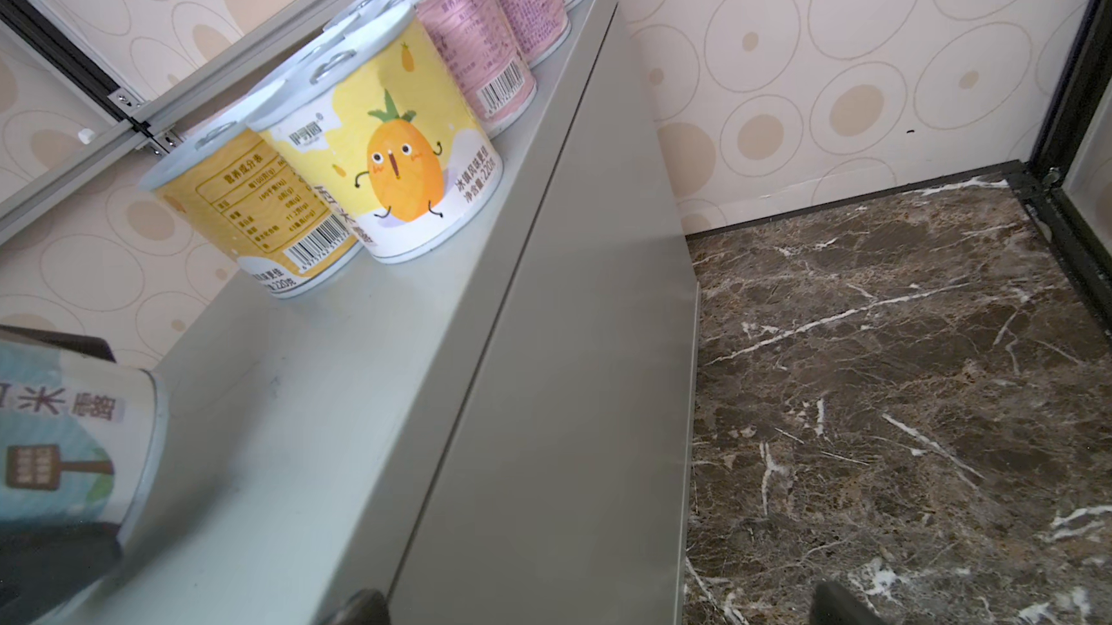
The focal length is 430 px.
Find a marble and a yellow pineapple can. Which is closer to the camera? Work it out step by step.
Marble: pixel (936, 455), depth ≈ 38.0 cm
Yellow pineapple can: pixel (369, 122), depth ≈ 15.1 cm
Depths: 15.1 < 38.0
Closer to the camera: yellow pineapple can
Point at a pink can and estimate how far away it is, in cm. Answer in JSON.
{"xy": [541, 28], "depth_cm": 26.2}
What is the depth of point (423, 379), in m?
0.136
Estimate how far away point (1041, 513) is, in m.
0.332
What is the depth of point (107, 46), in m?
0.619
